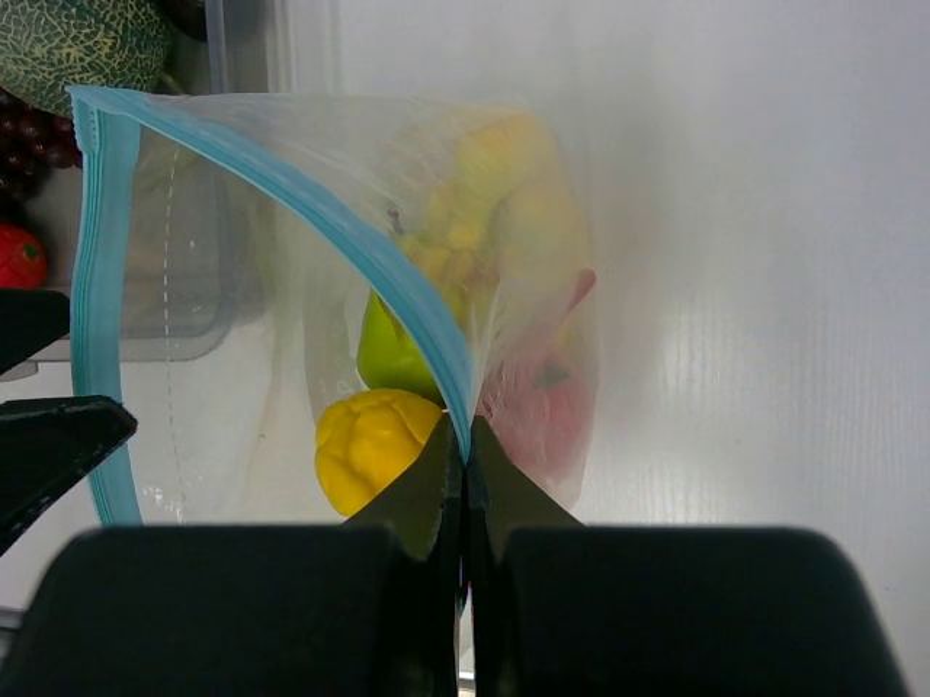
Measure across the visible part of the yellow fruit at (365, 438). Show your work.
Physical size ~ 5.4 cm
Endpoints: (321, 483), (410, 394)
Size in the image = sqrt((410 - 321)**2 + (483 - 394)**2) = 126 px
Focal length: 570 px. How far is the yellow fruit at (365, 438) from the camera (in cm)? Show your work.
Distance = focal length * physical size / size in the image = 570 * 5.4 / 126 = 24.4 cm
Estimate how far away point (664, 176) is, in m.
0.339
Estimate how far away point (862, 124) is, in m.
0.308
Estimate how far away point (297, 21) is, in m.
0.400
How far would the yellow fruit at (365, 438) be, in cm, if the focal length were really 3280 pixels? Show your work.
Distance = focal length * physical size / size in the image = 3280 * 5.4 / 126 = 140.6 cm
